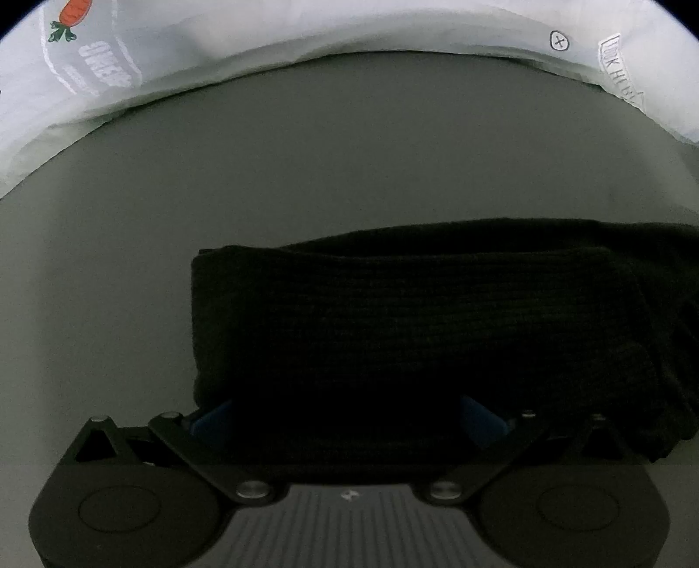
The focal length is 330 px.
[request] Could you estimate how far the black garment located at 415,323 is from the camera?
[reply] 4.7 inches
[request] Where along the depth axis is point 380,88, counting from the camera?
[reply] 8.3 inches
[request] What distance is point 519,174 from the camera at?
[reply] 7.4 inches
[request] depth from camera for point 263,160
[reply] 7.7 inches
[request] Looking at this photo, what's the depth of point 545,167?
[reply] 7.4 inches
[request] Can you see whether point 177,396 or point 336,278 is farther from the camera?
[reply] Point 177,396
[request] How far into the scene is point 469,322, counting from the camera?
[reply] 4.6 inches
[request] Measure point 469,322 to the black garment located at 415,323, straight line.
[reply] 0.9 inches
